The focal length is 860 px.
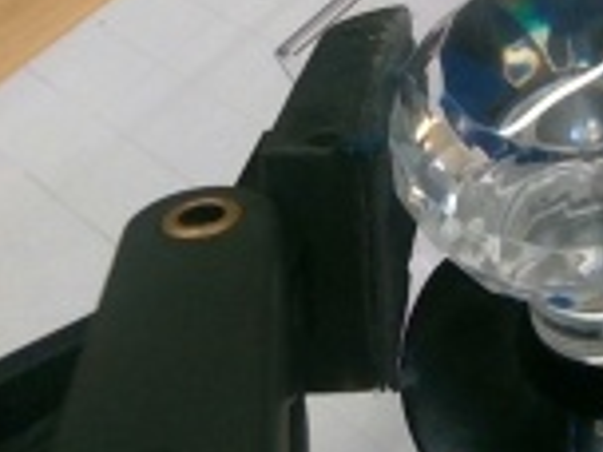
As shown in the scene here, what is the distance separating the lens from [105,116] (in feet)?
1.10

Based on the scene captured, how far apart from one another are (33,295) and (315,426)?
0.354 ft

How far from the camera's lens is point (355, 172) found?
82mm

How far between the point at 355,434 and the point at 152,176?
0.12 m

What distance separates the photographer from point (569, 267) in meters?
0.08

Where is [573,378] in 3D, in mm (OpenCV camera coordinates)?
(32, 18, 100)

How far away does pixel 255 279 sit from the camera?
0.242ft

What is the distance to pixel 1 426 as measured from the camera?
80 millimetres

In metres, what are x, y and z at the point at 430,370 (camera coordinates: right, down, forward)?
(0.017, 0.019, 0.114)

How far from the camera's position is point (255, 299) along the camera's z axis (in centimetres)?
7.2

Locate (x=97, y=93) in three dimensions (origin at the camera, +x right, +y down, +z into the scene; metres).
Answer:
(-0.073, -0.050, 0.345)

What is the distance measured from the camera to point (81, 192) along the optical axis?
0.32 meters

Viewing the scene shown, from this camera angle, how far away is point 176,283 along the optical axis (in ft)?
0.25

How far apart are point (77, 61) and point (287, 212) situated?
29.3 cm

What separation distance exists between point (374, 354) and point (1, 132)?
28.6 centimetres

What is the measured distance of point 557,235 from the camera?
8.2 cm
